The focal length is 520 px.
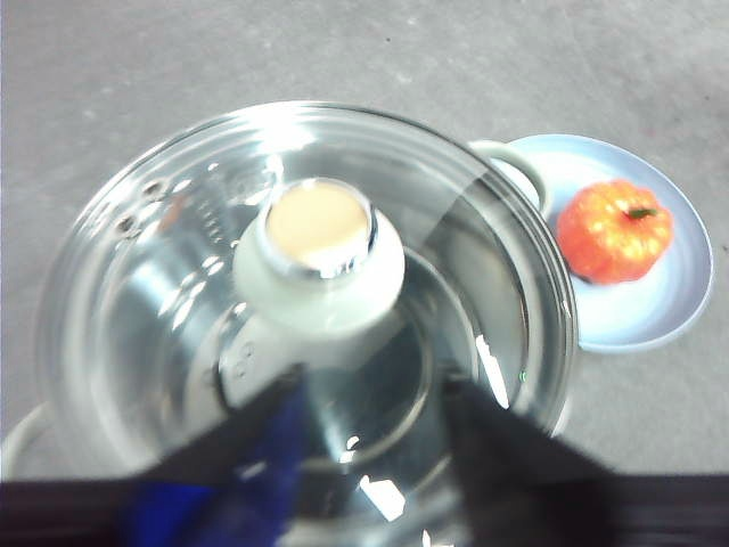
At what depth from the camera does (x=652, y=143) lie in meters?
0.488

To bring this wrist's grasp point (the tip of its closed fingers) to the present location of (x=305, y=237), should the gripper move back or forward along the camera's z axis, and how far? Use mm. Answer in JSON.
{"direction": "forward", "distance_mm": 59}

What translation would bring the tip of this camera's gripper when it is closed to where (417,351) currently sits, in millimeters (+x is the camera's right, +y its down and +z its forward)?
(24, 15, 150)

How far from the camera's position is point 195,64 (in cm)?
50.5

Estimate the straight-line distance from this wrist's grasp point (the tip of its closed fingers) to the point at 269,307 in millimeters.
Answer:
82

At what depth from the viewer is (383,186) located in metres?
0.295

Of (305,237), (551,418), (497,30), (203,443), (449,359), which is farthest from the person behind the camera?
(497,30)

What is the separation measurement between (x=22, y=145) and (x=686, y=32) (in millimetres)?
682

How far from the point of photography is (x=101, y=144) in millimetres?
452

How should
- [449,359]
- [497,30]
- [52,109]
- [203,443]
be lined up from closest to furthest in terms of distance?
[203,443] < [449,359] < [52,109] < [497,30]

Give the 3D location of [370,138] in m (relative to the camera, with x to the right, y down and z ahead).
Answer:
(-0.001, -0.077, 0.292)

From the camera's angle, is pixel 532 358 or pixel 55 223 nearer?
pixel 532 358

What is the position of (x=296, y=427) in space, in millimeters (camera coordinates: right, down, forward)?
(-18, 36, 122)

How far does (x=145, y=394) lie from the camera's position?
241 millimetres

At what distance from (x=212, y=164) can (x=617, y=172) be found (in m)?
0.351

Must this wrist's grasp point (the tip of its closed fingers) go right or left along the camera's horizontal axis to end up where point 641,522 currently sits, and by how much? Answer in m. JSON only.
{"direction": "right", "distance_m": 0.027}

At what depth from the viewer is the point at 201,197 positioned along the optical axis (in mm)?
288

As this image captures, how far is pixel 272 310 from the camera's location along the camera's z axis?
0.665ft

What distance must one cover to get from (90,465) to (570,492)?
0.693ft

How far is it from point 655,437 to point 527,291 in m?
0.184

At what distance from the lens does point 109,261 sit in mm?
262

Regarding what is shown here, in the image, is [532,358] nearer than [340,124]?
Yes

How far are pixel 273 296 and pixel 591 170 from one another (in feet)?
1.189

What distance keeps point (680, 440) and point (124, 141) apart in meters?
0.495

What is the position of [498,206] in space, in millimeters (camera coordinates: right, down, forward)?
(66, -36, 274)

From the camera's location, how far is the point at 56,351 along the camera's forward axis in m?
0.230

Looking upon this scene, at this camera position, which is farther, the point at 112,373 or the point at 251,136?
the point at 251,136
